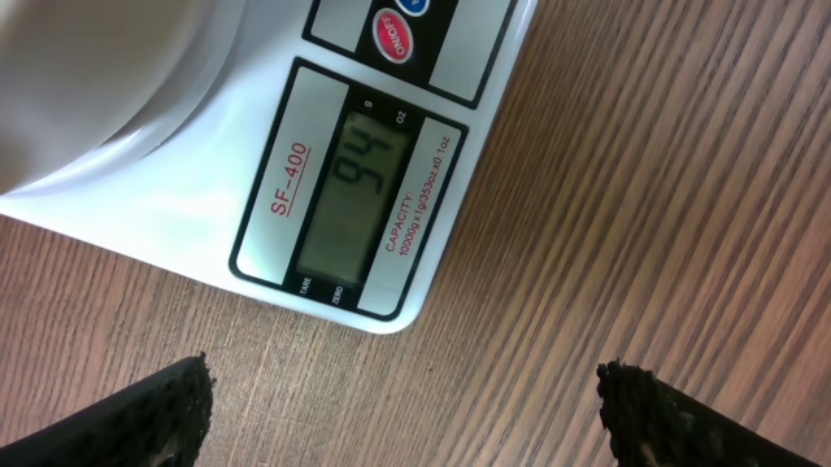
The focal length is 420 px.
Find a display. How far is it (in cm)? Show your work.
Pixel: (359, 183)
Endpoints: (328, 279), (380, 123)
Size in pixels = √((380 - 328)² + (279 - 123)²) = 164 px
Physical size ≈ 5.1 cm
Depth = focal length × physical size / size in pixels = 420 × 5.1 / 164 = 13.1 cm
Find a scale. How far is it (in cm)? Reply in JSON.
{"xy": [290, 203], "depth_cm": 12.7}
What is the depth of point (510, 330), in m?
0.158
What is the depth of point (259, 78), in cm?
12.0
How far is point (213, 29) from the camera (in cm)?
11.2
